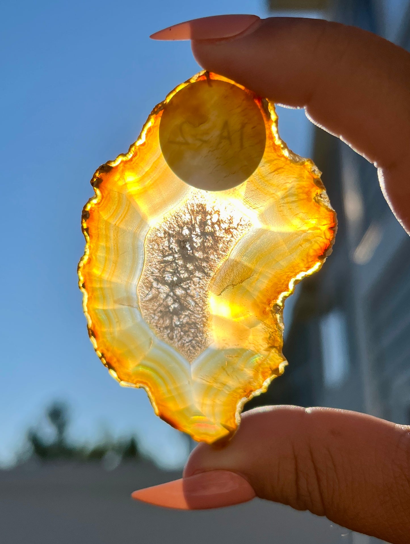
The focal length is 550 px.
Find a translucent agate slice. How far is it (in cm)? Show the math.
Position in the image: (201, 254)
Opposite edges: (176, 425), (225, 80)
Size in the image = √((225 − 176)² + (425 − 80)²) = 348 px
Actual size ≈ 6.3 cm
Depth = focal length × actual size ÷ size in the image = 550 × 6.3 ÷ 348 = 10.0 cm
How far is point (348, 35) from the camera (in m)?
0.108
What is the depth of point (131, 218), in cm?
10.0
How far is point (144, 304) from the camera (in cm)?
10.1
